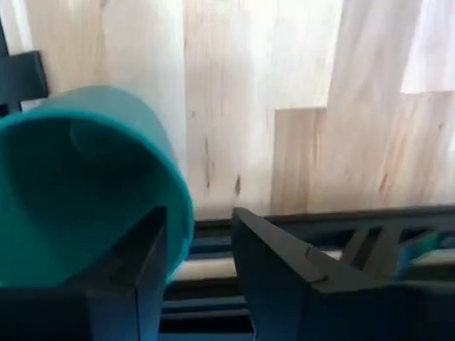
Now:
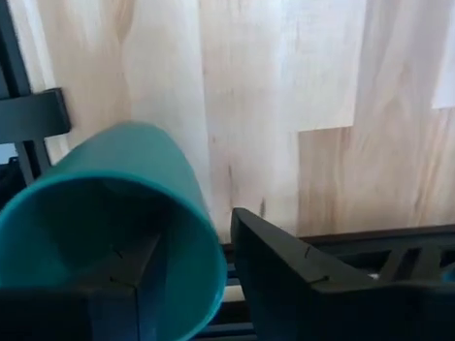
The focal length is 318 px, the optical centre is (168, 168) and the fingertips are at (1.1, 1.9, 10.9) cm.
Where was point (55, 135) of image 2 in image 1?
[32, 99]
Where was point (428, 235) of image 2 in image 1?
[390, 217]
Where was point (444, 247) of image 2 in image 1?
[403, 227]
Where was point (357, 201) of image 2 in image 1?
[328, 182]
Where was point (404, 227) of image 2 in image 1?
[369, 208]
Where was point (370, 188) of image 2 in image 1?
[340, 170]
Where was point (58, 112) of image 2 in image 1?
[36, 76]
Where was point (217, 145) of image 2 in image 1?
[196, 120]
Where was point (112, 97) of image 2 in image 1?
[91, 62]
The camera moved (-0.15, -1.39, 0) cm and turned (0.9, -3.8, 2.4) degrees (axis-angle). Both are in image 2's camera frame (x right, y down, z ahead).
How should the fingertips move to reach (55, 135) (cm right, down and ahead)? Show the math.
In image 1: (32, 99)
Lens distortion: small
Corrected for the turn = (32, 99) rotated by (-0.9, 3.8, -2.4) degrees = (54, 111)
Disparity in y = 111 - 135 = -24 px
Pixels from centre = 111 - 168 = -57 px
Depth = (focal length * move down - pixels from centre * move ahead) / disparity = (318 * (-1.39) - (-57) * 0) / (-24) = (-442.02 - 0) / (-24) = -442.02 / (-24) = 18.4 cm
Right of the camera = (x - centre x) * depth / focal length = (55 - 168) * 18.4 / 318 = -6.5 cm
Down from the camera = (y - centre y) * depth / focal length = (135 - 168) * 18.4 / 318 = -1.9 cm
Offset = (right, down, depth) - fingertips = (-6.5, -1.9, 18.4) - (1.1, 1.9, 10.9) = (-7.6, -3.8, 7.5) cm
Would the fingertips close on that exact spot? no
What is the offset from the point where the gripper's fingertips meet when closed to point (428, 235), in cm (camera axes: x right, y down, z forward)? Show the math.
In image 1: (390, 217)
Lens distortion: small
Corrected for the turn = (390, 217) rotated by (-0.9, 3.8, -2.4) degrees = (426, 214)
Disparity in y = 214 - 235 = -21 px
Pixels from centre = 214 - 168 = 46 px
Depth = (focal length * move down - pixels from centre * move ahead) / disparity = (318 * (-1.39) - 46 * 0) / (-21) = (-442.02 - 0) / (-21) = -442.02 / (-21) = 21.0 cm
Right of the camera ≈ 17.4 cm
Down from the camera ≈ 4.5 cm
Offset = (right, down, depth) - fingertips = (17.4, 4.5, 21.0) - (1.1, 1.9, 10.9) = (16.3, 2.6, 10.1) cm
Would the fingertips close on that exact spot? no
